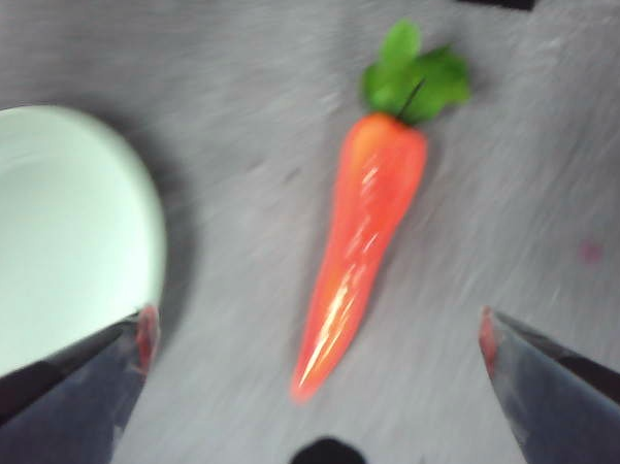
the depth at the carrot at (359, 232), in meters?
It's about 0.224 meters away.
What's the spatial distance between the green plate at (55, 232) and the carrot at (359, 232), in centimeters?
They're about 19.1 centimeters apart.
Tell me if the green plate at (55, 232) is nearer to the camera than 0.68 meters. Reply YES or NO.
YES
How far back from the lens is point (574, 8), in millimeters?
Approximately 246 millimeters.
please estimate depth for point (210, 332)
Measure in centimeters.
It's roughly 26.3 centimeters from the lens.
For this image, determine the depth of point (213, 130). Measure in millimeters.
About 282 millimeters from the camera.
